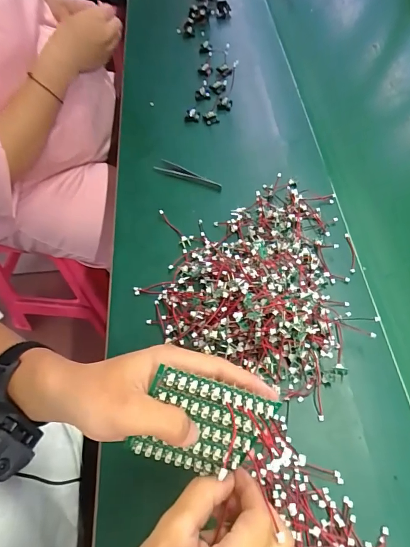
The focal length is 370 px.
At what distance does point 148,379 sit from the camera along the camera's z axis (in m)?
0.245

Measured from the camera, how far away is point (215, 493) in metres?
0.242

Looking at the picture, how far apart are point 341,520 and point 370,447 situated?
0.067 m

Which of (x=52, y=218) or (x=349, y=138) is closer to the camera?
(x=52, y=218)

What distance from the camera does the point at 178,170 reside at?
1.752 ft

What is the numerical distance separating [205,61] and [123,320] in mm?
499

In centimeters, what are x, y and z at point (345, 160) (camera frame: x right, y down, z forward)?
(57.2, -46.0, 152.5)

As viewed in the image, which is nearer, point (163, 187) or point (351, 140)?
point (163, 187)

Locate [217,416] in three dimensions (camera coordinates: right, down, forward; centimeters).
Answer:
(0.8, 9.4, 24.6)

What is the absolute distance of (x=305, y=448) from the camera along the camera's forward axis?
13.43 inches

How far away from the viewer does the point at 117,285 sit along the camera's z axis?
44.7 cm

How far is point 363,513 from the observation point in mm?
312

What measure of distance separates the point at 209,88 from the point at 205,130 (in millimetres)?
86

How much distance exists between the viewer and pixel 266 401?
24.2 cm

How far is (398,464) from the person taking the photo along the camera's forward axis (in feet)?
1.093

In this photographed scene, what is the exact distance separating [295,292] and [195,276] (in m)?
0.116

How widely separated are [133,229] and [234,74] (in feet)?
1.206

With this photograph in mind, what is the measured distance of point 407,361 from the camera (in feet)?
2.576

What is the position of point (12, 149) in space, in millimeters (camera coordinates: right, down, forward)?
(-317, -203, 617)

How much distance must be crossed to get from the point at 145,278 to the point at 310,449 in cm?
24.9

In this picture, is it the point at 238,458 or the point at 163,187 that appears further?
the point at 163,187

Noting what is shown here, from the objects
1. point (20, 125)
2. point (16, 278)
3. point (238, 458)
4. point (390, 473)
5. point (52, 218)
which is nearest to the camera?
point (238, 458)

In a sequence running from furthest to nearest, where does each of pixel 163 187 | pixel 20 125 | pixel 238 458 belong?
pixel 20 125, pixel 163 187, pixel 238 458
